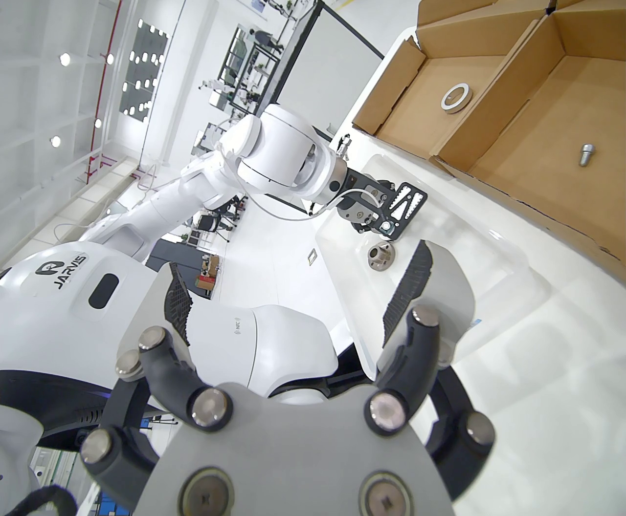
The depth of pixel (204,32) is 4.66 m.
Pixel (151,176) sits 5.81 m from the camera.
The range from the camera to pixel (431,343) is 0.07 m.
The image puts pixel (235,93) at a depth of 3.98 m.
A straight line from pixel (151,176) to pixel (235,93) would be 3.31 m long.
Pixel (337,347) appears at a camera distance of 0.94 m.
